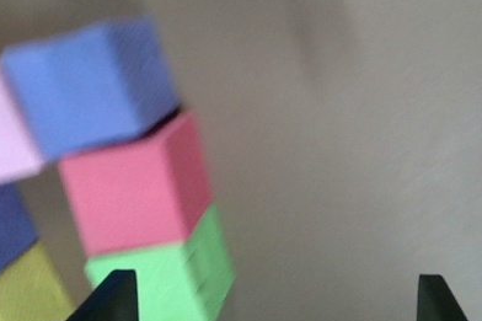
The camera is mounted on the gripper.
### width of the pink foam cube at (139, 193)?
79 millimetres

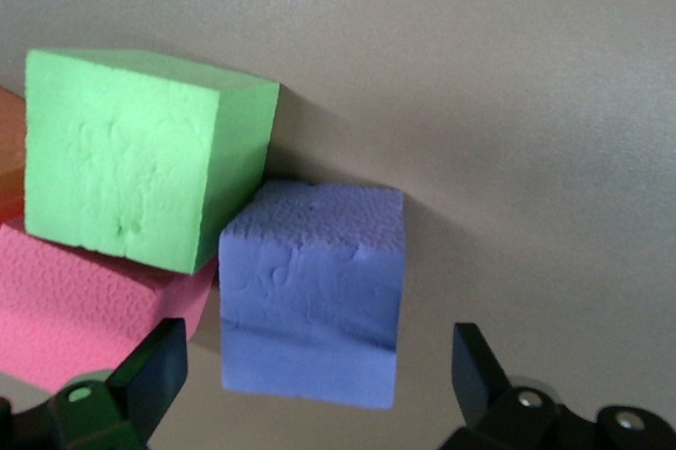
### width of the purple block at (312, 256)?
57 millimetres

